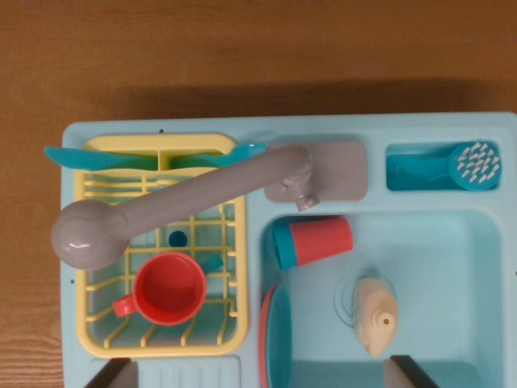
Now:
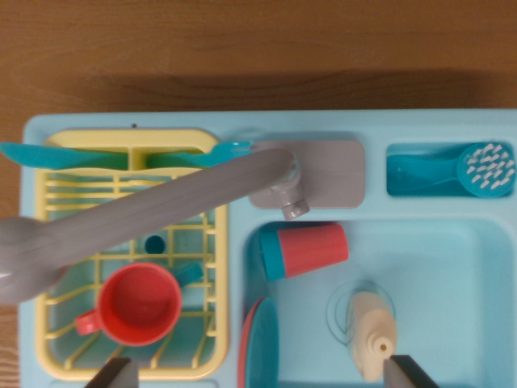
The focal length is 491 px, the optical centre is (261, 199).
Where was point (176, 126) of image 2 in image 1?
[199, 131]
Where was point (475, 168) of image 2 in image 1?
[464, 164]
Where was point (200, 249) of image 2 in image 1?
[219, 242]
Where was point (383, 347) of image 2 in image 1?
[386, 321]
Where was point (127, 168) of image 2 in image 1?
[156, 168]
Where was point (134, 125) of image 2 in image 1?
[161, 131]
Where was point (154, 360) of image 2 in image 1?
[183, 338]
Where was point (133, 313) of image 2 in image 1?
[161, 298]
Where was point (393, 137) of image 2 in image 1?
[391, 138]
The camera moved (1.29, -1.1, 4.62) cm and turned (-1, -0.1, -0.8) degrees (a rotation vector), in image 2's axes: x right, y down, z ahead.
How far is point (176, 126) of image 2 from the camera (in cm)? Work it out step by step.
Match in image 1: (199, 131)
Lens distortion: small
With the camera's turn undone = (199, 131) rotated by (1, 0.1, 0.8) degrees = (201, 121)
Shift in x = 201 - 176 = 25 px
Pixels from centre = 201 - 261 = -60 px
Depth = (focal length * move right - pixels from centre * move ahead) / shift = (491 * 1.29 - (-60) * 4.62) / 25 = (633.39 - (-277.2)) / 25 = 910.59 / 25 = 36.4 cm
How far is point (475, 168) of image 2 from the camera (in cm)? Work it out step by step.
Match in image 1: (464, 164)
Lens distortion: small
With the camera's turn undone = (464, 164) rotated by (1, 0.1, 0.8) degrees = (466, 158)
Shift in y = 158 - 168 = -10 px
Pixels from centre = 158 - 199 = -41 px
Depth = (focal length * move down - pixels from centre * move ahead) / shift = (491 * (-1.1) - (-41) * 4.62) / (-10) = (-540.1 - (-189.42)) / (-10) = -350.68 / (-10) = 35.1 cm
